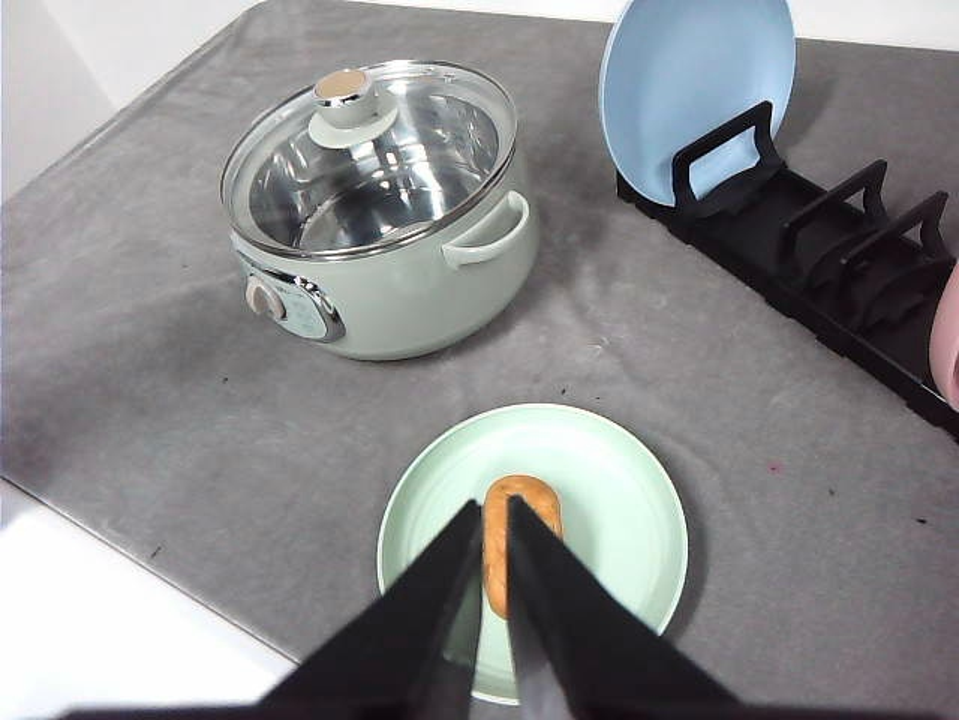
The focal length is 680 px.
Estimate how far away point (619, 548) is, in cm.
44.1
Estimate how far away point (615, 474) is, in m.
0.473
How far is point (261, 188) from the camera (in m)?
0.555
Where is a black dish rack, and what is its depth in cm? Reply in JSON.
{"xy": [874, 308], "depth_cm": 50.7}
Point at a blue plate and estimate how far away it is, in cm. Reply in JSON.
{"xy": [687, 63], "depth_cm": 58.4}
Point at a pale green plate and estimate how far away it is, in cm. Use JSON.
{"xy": [624, 524], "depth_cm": 45.0}
